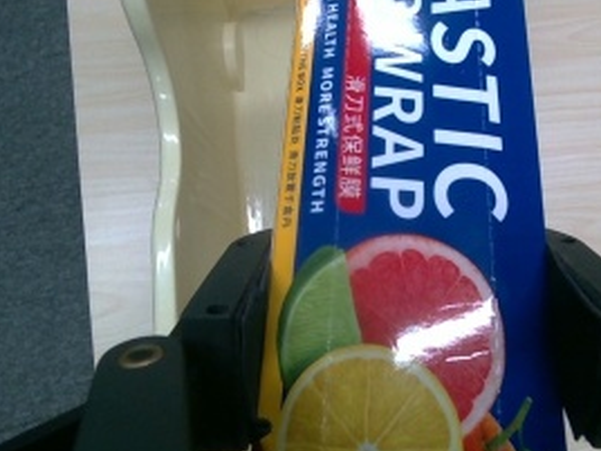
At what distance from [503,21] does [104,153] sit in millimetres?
349

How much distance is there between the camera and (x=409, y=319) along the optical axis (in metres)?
0.08

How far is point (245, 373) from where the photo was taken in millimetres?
75

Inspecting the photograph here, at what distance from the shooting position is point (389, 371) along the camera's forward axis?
0.08 meters

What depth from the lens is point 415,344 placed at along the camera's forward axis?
81mm

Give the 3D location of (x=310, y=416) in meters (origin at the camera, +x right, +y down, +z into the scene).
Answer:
(0.002, 0.031, 0.079)

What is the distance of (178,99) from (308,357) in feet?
0.66

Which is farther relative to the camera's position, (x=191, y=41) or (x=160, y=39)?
(x=191, y=41)

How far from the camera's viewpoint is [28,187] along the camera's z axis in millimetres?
1180

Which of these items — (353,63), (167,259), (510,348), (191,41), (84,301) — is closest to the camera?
(510,348)

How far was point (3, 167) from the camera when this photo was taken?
1.19 m

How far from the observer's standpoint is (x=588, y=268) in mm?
79

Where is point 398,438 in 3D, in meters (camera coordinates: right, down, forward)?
(0.016, 0.034, 0.076)

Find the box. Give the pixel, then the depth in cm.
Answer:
(407, 301), 8.3 cm

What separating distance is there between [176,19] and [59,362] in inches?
42.10

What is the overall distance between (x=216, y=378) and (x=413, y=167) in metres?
0.05

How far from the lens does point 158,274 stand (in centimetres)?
22.4

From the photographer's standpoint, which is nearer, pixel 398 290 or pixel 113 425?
pixel 113 425
